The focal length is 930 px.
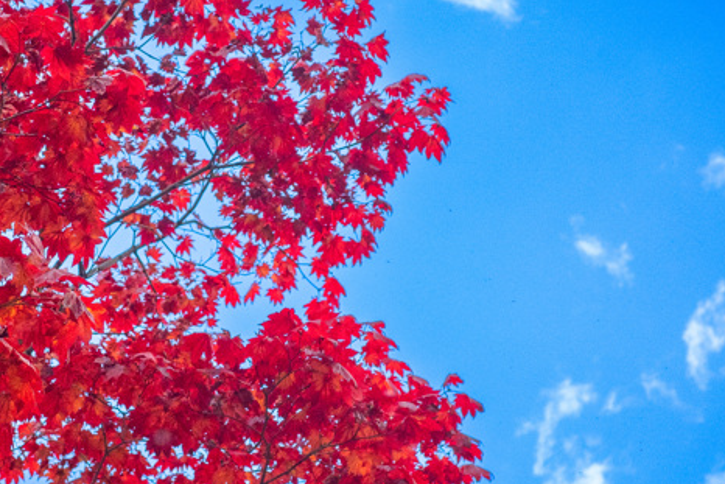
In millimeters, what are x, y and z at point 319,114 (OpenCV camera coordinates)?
(-413, -1174, 8658)

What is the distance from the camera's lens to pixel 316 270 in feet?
29.5

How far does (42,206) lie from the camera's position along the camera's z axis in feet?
14.4

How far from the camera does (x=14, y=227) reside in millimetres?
4306

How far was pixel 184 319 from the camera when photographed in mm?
9480

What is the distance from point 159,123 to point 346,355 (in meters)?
3.67

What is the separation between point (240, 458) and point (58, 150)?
100 inches

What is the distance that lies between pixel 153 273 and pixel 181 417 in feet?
12.2

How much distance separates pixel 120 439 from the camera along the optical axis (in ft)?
20.3

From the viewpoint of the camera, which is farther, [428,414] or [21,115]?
[428,414]

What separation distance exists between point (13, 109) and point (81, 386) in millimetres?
1891

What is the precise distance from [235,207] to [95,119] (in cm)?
387

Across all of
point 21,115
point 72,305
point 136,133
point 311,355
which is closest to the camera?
point 72,305

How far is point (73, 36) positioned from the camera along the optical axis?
845 cm

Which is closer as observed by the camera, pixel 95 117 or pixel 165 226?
pixel 95 117

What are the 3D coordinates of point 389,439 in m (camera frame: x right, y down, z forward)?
(0.16, 1.32, 6.33)

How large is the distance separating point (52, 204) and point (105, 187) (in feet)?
13.6

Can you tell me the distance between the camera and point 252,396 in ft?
20.1

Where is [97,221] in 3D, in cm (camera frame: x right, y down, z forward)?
(-158, -12, 541)

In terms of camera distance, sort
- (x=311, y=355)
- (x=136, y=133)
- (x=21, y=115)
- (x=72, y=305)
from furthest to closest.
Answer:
1. (x=136, y=133)
2. (x=311, y=355)
3. (x=21, y=115)
4. (x=72, y=305)

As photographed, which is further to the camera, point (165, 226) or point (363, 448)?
point (165, 226)

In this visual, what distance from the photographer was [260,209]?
9.01 meters

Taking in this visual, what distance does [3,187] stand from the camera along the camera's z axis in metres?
4.28
